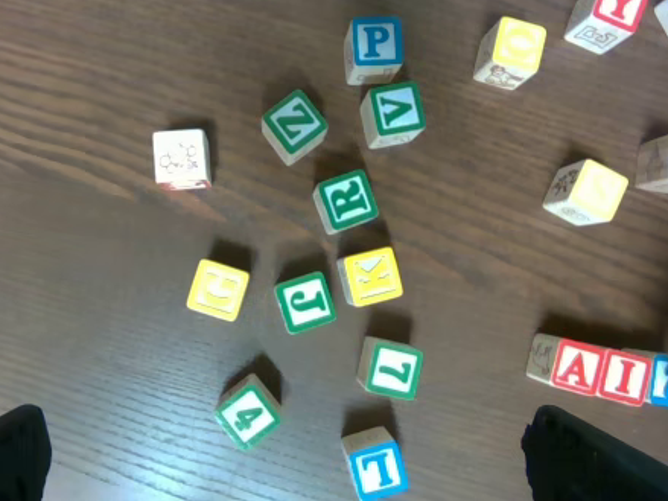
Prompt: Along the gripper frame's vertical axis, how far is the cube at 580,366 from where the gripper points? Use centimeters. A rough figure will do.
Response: Down 11 cm

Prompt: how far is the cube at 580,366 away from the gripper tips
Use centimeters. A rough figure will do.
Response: Around 27 cm

